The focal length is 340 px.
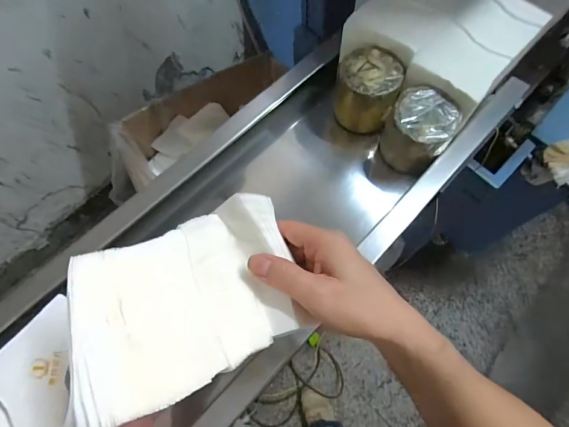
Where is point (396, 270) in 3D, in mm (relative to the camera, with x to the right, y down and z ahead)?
(463, 235, 1391)

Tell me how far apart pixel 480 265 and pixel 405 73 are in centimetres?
111.4

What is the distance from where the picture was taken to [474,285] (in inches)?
52.64

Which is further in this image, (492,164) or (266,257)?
(492,164)

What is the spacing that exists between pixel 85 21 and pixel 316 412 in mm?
1436

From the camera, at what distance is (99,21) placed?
3.466 ft

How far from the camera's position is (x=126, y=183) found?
0.90 m

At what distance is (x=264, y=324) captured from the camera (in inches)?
10.59

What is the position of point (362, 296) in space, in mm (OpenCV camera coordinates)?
(57, 60, 246)

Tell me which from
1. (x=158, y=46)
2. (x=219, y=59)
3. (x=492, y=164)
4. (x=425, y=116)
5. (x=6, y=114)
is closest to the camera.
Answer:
(x=425, y=116)

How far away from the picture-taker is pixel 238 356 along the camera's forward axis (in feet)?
0.84

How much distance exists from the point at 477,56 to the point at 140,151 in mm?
752

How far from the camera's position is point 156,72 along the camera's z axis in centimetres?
130.8

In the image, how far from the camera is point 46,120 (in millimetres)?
1136

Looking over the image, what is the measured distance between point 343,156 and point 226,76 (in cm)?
44.9

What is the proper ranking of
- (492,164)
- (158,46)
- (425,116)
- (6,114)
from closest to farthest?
(425,116), (492,164), (6,114), (158,46)

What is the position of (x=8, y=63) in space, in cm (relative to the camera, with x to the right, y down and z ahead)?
(-73.7, -40.2, 95.4)

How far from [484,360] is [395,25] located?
127.8cm

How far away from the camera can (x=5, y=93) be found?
3.296 feet

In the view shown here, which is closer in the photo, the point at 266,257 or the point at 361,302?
the point at 361,302

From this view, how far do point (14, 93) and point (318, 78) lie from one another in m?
0.95

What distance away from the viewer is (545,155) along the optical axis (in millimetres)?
686

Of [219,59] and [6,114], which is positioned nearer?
[6,114]
